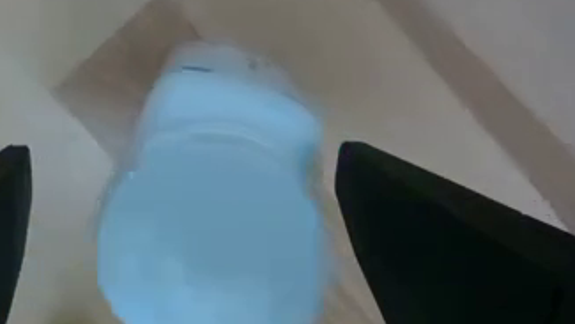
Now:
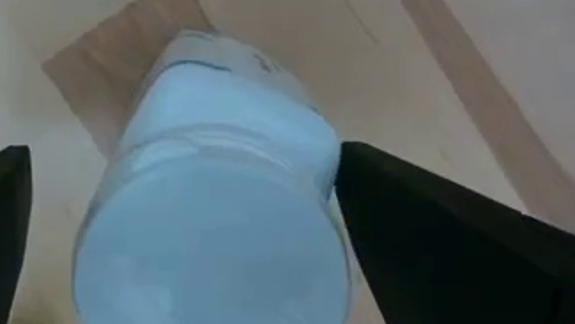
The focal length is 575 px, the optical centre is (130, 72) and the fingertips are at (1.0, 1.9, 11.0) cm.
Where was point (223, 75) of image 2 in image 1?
[211, 76]
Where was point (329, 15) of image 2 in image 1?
[307, 12]
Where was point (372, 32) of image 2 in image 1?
[349, 24]
